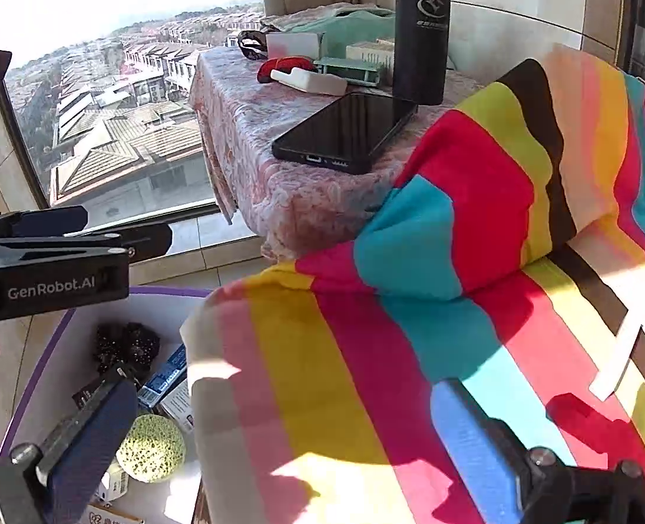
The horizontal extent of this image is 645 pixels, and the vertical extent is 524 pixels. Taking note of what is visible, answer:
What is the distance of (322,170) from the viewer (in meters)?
0.239

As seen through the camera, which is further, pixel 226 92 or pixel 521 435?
pixel 226 92

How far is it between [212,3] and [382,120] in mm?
1058

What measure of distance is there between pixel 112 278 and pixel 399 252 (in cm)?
15.5

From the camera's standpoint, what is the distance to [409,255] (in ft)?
0.685

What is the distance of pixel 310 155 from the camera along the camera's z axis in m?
0.240

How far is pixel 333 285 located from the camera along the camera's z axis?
0.227m

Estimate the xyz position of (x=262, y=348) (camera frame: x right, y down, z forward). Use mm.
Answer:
(-35, 50, 206)

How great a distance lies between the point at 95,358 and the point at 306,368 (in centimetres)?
36.9

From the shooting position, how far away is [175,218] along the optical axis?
123.6 cm

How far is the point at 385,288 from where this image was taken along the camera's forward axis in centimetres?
21.9

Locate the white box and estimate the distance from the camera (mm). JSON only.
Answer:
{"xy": [115, 523], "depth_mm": 256}

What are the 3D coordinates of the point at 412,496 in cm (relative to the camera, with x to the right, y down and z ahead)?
(4.6, 11.0, 14.3)

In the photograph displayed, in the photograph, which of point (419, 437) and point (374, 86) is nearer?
point (419, 437)

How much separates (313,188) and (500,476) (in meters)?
0.189

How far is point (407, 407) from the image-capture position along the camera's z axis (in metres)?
0.179

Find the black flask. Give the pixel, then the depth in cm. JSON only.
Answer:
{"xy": [421, 17], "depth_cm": 30.2}

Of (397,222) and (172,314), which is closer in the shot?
(397,222)

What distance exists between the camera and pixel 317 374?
19.3 cm
